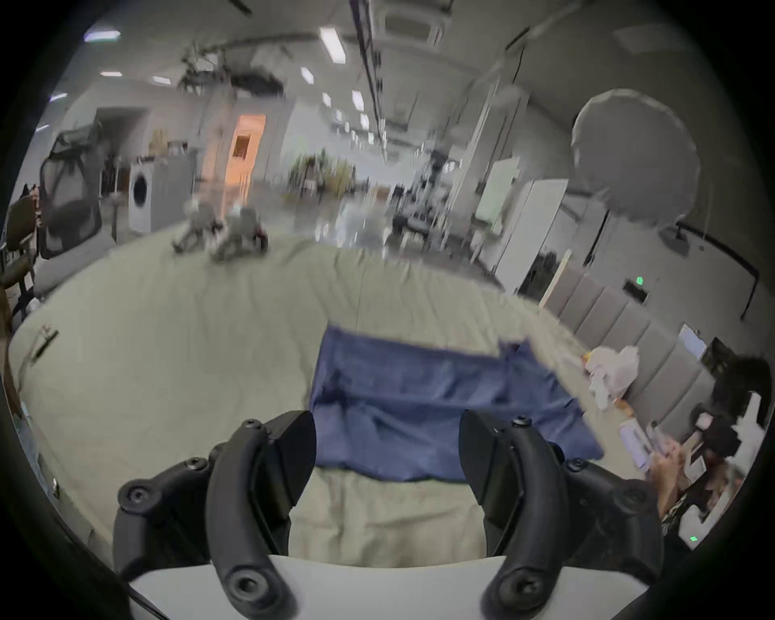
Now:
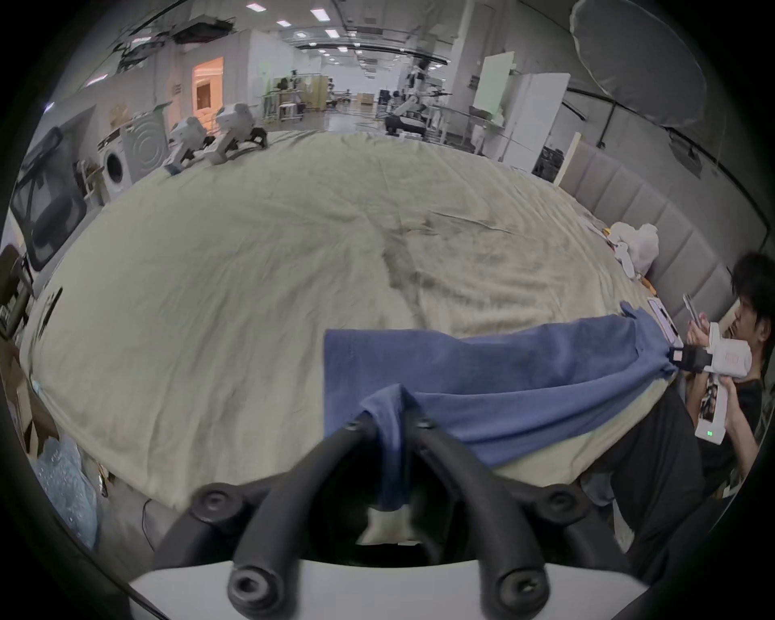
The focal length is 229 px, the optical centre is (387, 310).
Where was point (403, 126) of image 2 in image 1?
[408, 227]
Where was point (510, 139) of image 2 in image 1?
[506, 247]
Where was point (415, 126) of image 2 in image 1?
[420, 229]
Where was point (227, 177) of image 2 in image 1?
[216, 290]
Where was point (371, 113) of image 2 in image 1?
[384, 207]
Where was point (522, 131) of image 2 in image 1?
[518, 240]
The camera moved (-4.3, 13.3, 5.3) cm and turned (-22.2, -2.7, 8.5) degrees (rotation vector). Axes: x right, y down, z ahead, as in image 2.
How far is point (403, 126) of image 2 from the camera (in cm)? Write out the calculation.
Match in image 1: (408, 227)
Lens distortion: too large to triangulate
Depth by eye ≈ 295.2 cm
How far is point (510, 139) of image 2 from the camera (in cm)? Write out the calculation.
Match in image 1: (506, 247)
Lens distortion: too large to triangulate
Depth by eye ≈ 247.2 cm
